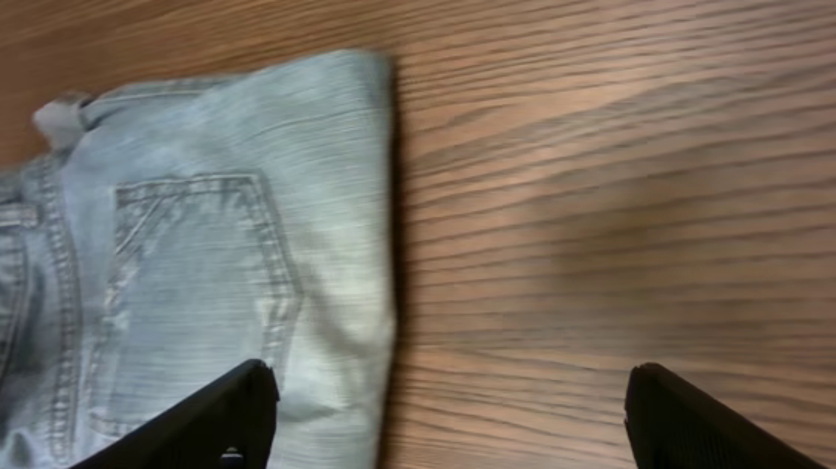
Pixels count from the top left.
From the fingertips, the distance to the patch pocket at (x=201, y=308) comes to 7 inches.
Ignoring sideways offset, the denim shorts at (x=180, y=242) are ahead of the fingertips along the approach axis by 6 inches.
Measured against the claw, the denim shorts at (x=180, y=242) lie left.
